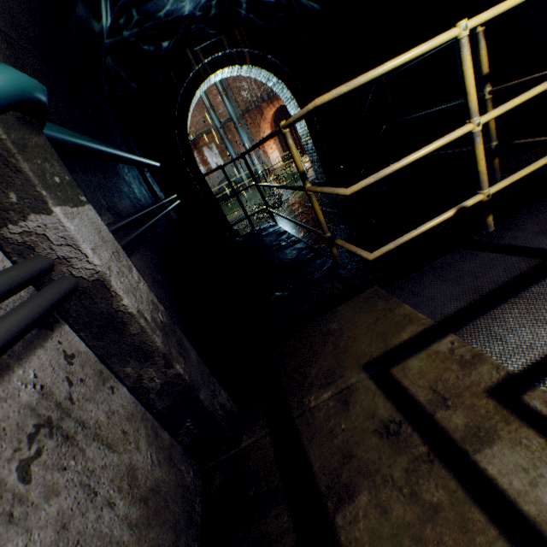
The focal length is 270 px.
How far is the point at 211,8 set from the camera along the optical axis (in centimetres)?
517

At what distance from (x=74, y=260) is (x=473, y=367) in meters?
1.60

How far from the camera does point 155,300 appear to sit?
1243 millimetres

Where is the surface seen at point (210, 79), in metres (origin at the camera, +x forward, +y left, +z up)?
(6.97, 1.60, 4.95)

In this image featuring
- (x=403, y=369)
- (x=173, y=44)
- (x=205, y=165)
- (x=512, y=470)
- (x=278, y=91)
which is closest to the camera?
(x=512, y=470)

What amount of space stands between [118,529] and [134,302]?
0.68 meters

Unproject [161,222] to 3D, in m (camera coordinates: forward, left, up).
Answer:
(3.15, 1.29, 0.59)

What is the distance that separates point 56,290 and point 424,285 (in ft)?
6.17

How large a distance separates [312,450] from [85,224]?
50.0 inches

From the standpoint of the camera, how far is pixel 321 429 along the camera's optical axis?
4.04 feet

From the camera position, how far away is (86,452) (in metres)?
0.80

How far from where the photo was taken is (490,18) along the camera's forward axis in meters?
1.49

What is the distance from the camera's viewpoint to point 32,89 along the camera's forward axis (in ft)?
2.74

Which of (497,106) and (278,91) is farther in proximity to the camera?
(278,91)

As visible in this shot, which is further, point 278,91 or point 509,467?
point 278,91

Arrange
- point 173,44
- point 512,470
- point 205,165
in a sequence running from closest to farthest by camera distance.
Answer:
1. point 512,470
2. point 173,44
3. point 205,165

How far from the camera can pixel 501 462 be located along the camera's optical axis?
0.87 metres

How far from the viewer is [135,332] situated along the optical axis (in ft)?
3.41

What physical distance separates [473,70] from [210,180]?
64.6ft

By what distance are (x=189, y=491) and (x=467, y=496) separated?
103cm

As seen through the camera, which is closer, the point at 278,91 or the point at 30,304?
the point at 30,304

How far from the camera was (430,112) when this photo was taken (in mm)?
2951

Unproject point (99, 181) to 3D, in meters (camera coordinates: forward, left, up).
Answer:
(1.92, 1.22, 0.65)
